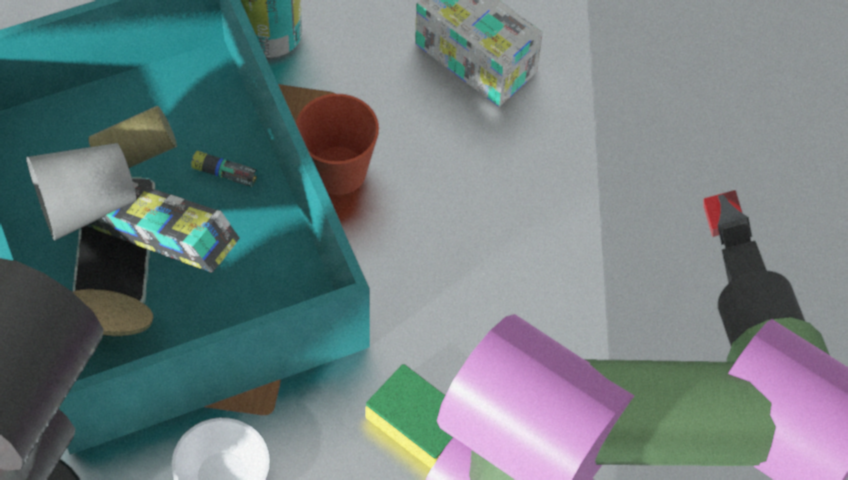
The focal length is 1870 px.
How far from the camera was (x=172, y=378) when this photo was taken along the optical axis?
1684mm

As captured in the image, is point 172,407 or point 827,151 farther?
point 827,151

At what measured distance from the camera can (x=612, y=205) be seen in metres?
2.877

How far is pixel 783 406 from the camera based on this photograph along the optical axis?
1.454m

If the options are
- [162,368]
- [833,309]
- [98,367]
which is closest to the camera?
[162,368]

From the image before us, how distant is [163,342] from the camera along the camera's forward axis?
178.8cm

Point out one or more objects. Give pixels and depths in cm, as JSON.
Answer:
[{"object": "cup", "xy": [339, 139], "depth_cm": 189.2}, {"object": "box", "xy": [172, 227], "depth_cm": 171.6}]

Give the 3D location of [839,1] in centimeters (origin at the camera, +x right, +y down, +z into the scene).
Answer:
(68.6, -39.4, 308.2)

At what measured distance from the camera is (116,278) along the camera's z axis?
1.812 m

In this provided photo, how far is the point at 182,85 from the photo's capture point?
6.348ft

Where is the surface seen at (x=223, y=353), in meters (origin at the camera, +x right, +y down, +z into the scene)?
(-0.181, 0.102, 1.683)

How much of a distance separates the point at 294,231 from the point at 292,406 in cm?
18.9

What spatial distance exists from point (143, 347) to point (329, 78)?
359 mm

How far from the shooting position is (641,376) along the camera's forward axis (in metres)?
1.451

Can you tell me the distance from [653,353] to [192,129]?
1.059m

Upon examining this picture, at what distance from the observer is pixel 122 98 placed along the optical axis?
192.5cm

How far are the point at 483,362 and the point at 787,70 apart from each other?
1.715 m

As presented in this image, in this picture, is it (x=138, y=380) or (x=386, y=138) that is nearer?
(x=138, y=380)
